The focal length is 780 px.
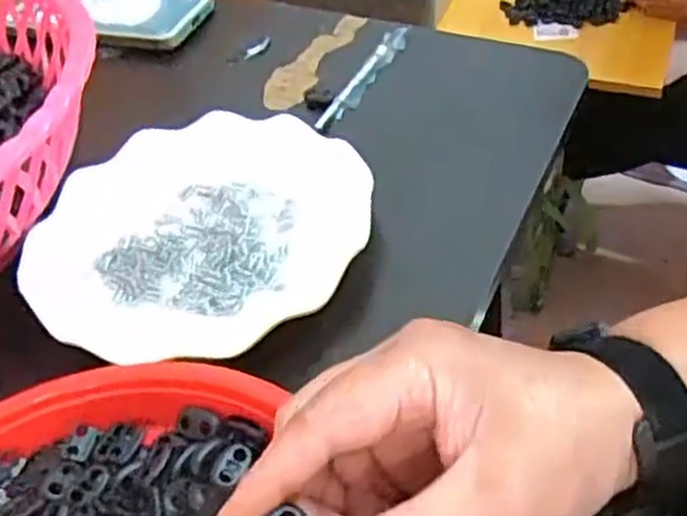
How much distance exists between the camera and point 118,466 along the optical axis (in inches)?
14.27

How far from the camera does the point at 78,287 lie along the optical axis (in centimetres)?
43.8

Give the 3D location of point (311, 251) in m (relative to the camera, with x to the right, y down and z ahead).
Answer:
(-0.017, -0.004, 0.432)

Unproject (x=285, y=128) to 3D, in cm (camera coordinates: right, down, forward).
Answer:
(-3.6, -8.3, 49.5)

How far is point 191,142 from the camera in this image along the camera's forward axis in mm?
504

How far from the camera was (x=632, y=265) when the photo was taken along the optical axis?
1329 mm

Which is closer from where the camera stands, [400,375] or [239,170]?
[400,375]

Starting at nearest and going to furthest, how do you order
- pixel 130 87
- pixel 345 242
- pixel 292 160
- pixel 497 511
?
pixel 497 511
pixel 345 242
pixel 292 160
pixel 130 87

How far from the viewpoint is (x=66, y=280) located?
440 millimetres

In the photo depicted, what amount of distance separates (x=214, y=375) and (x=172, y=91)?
33.6 cm

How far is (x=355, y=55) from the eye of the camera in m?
0.582

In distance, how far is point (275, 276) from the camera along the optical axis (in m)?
0.431

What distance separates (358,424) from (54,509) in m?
0.163

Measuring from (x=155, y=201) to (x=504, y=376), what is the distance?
296mm

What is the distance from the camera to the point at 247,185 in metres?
0.486

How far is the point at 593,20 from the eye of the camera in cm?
99.4

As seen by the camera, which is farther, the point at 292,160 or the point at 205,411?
the point at 292,160

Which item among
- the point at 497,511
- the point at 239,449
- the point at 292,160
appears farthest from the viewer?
the point at 292,160

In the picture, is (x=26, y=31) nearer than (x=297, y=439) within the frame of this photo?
No

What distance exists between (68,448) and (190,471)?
0.062m

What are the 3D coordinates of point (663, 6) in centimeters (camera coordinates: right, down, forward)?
(42.2, -33.1, 96.0)

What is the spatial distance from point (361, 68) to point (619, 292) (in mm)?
910

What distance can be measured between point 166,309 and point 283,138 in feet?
0.438
